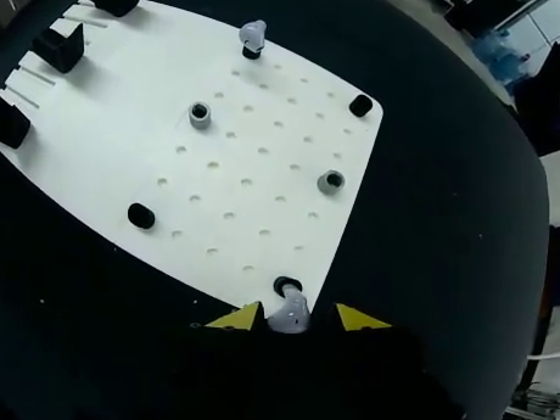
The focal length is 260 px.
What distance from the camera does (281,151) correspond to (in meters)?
0.14

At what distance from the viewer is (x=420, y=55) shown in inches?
8.09

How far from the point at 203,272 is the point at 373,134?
0.13 meters

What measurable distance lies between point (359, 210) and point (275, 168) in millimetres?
59

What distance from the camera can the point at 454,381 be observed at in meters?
0.15

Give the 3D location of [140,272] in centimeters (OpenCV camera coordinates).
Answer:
(-7.4, 3.3, 11.9)

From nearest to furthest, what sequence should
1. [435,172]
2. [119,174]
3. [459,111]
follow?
[119,174]
[435,172]
[459,111]

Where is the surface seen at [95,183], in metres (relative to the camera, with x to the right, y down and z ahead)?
(-0.101, -0.014, 0.114)

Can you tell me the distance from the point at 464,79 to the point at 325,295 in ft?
0.98

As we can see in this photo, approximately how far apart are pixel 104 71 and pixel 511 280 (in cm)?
41.9

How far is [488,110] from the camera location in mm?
228

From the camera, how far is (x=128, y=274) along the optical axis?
0.383ft

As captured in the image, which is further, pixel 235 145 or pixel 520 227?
pixel 520 227

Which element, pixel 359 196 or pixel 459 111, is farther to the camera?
pixel 459 111

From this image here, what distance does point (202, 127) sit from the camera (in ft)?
0.42

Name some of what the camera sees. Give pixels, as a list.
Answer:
- earbud [290, 313]

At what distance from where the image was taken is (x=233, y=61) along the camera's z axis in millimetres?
143

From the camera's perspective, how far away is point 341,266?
14.5 centimetres
